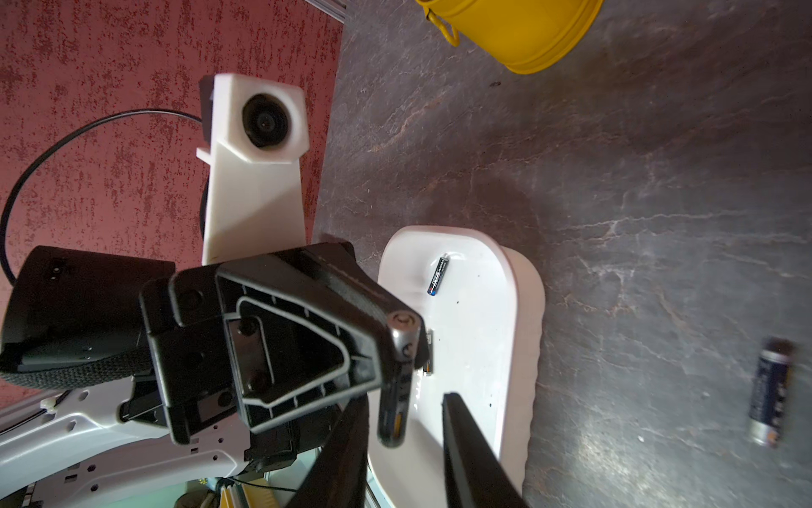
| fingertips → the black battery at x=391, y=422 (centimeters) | 0.9 |
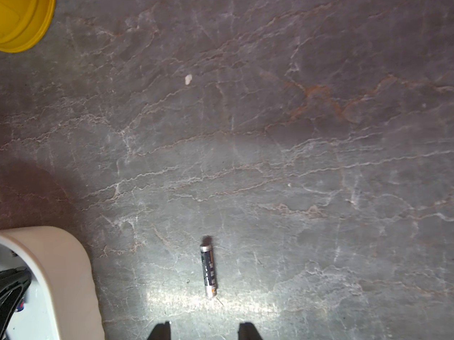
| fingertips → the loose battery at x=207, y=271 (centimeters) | 10.9 |
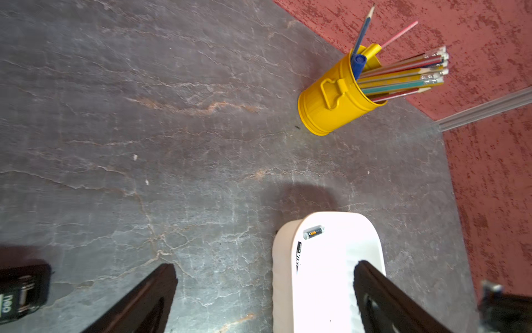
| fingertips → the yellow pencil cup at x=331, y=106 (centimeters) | 25.4 |
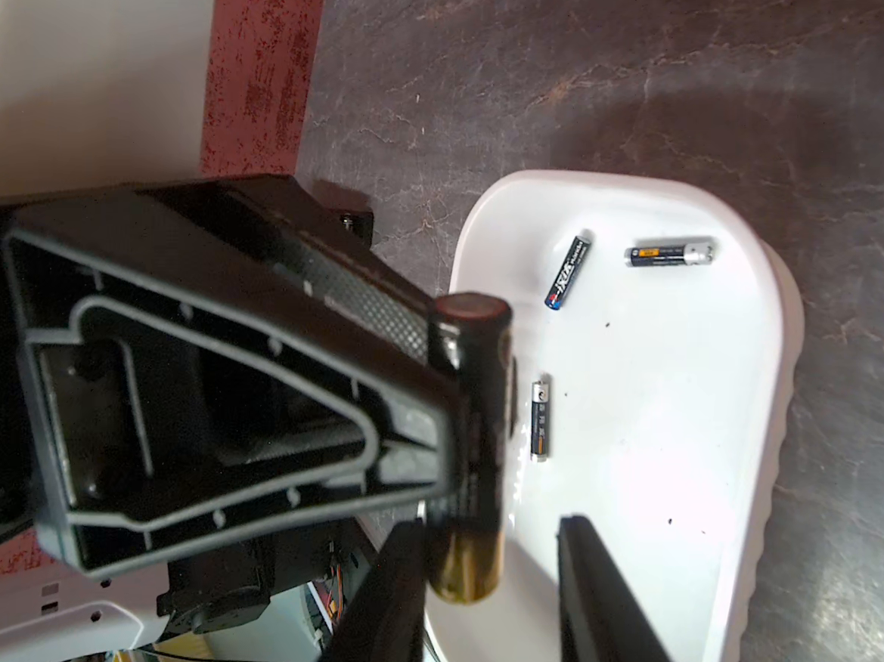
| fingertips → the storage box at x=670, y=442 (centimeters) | 17.9 |
